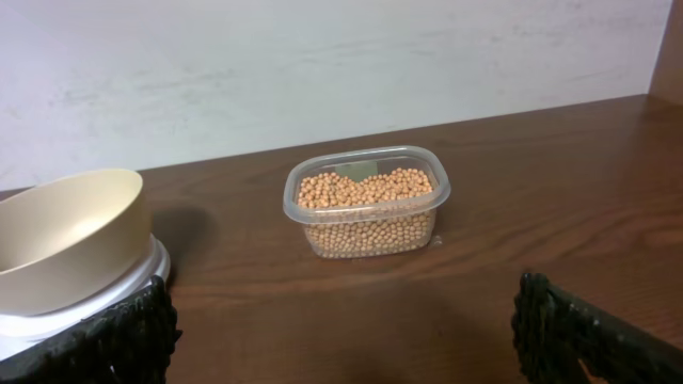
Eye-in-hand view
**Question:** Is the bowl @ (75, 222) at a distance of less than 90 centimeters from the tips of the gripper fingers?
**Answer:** Yes

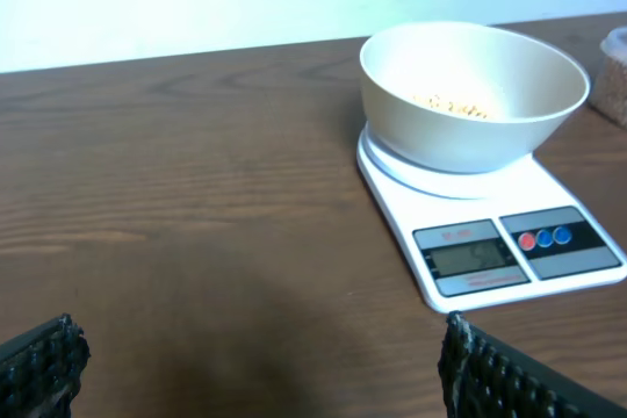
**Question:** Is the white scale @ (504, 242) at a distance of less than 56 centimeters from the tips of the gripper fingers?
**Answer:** Yes

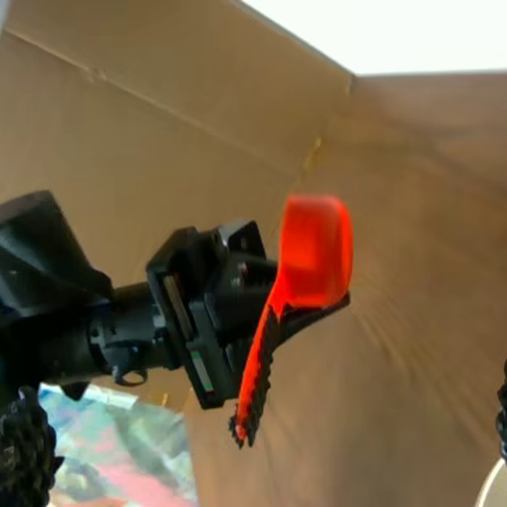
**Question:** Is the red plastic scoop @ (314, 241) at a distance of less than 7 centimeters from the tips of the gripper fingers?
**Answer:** No

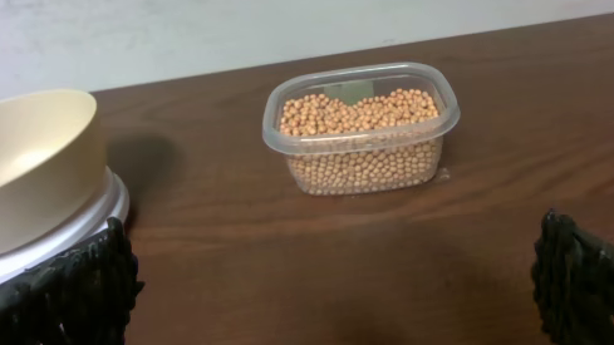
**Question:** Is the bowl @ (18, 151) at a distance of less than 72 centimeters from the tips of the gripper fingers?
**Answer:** Yes

